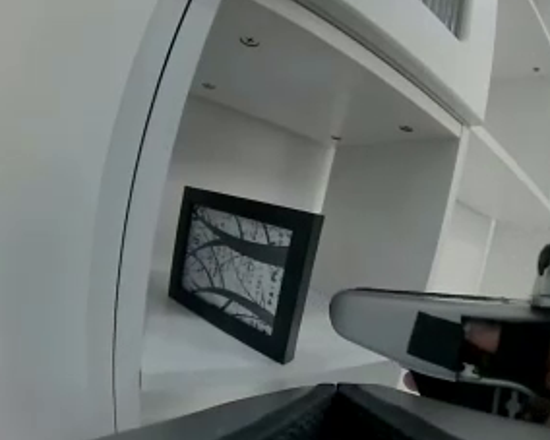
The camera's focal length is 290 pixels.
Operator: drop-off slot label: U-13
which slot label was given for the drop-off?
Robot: U-13
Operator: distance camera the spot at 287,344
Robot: ~20.2 centimetres
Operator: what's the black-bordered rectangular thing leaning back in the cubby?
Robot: It's a picture frame with a black-and-white print of what looks like branches.
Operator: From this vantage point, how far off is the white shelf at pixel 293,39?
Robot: ~19.3 centimetres
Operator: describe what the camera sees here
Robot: The view is tilted and looks into a white shelving unit with a dark-framed picture standing in one compartment. A grey and black device pokes in from the right, and dark gripper parts show along the bottom edge.
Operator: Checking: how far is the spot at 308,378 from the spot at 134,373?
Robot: ~12.1 centimetres
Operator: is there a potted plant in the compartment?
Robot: No, there's no potted plant in there.
